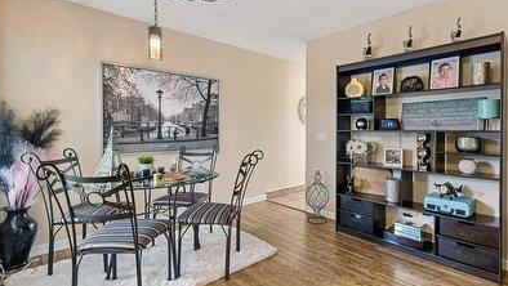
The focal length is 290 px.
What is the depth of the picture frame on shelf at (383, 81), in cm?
313.3
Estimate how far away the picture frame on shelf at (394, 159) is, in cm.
311.7
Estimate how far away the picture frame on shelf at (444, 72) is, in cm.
266.9
